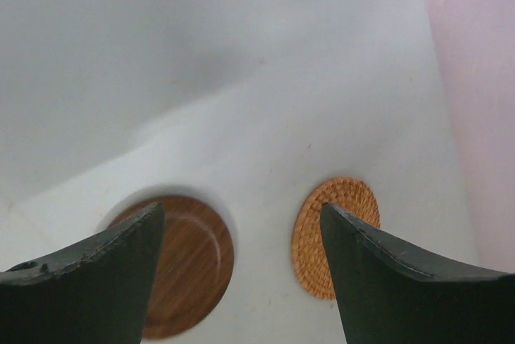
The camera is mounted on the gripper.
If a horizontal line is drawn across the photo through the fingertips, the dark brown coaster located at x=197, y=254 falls below it.
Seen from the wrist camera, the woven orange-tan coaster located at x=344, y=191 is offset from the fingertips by 9 centimeters to the right.
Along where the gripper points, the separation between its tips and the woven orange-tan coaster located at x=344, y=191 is 7 centimeters.
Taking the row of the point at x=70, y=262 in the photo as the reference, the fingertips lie above it.
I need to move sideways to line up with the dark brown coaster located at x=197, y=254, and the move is 3 centimeters to the left.
